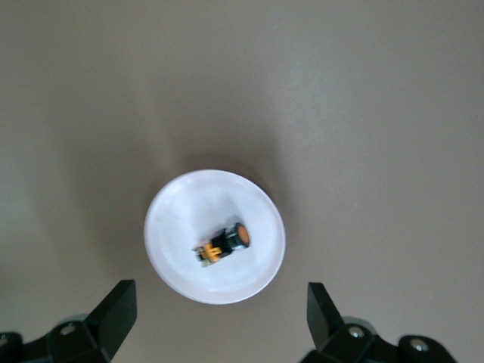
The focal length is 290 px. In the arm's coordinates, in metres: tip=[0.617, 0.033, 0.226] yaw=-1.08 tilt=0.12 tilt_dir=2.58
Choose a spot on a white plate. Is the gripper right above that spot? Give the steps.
White plate: at (200, 202)
Where the gripper would land: (252, 198)
Offset right in the picture ≈ -0.070 m
Offset up in the picture ≈ -0.007 m
Picture right, in the arm's axes = (cos(yaw), sin(yaw)) = (cos(-1.08), sin(-1.08)) = (0.471, -0.882)
Picture up, in the arm's axes = (-sin(yaw), cos(yaw)) = (0.882, 0.471)
Move = offset right × picture right + offset up × picture up = -0.070 × (0.471, -0.882) + (-0.007) × (0.882, 0.471) = (-0.039, 0.058) m
Target = tip + move = (0.617, 0.033) + (-0.039, 0.058) = (0.578, 0.091) m
Distance to move = √((-0.039)² + 0.058²) = 0.070 m
Lined up (within 0.02 m)? 0.070 ≥ 0.02, so no
